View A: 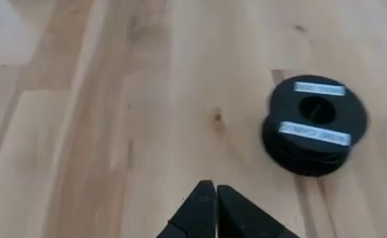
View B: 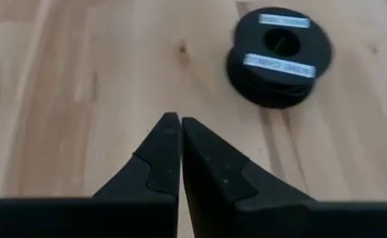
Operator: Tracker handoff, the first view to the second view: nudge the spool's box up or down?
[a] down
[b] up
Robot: b
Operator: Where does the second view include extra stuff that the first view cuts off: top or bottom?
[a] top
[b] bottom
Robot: b
